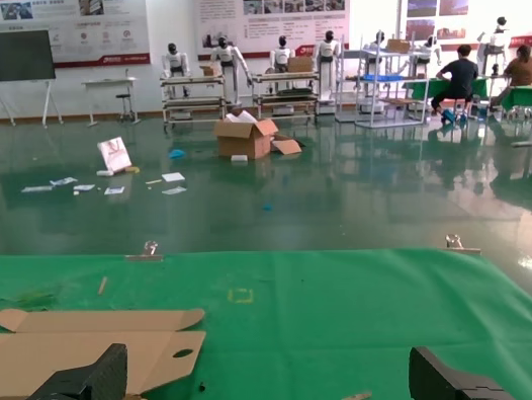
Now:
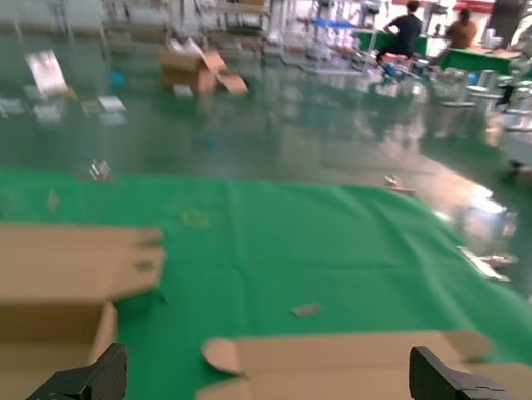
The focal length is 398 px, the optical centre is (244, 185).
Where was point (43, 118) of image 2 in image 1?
[113, 199]
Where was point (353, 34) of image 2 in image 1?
[405, 86]
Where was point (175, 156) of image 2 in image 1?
[235, 224]
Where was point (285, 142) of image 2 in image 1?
[346, 200]
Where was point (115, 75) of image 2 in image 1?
[177, 151]
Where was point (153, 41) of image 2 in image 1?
[210, 115]
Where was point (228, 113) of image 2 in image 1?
[285, 177]
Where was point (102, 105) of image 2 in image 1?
[166, 181]
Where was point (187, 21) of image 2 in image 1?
[241, 94]
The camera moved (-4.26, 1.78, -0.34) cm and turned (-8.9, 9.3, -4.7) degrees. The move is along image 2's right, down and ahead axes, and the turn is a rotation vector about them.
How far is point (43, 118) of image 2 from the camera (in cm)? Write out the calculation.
Match in image 1: (113, 199)
Lens distortion: small
Without the rotation = (113, 199) rotated by (8.9, -9.3, 4.7) degrees = (37, 121)
Shift in x = 37 − 43 = -6 px, too small to triangulate
Depth by eye ≈ 330.3 cm
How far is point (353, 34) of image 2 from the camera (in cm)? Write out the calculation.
Match in image 1: (405, 86)
Lens distortion: small
Without the rotation = (405, 86) rotated by (8.9, -9.3, 4.7) degrees = (350, 36)
Shift in x = 350 − 353 = -3 px, too small to triangulate
Depth by eye ≈ 606.4 cm
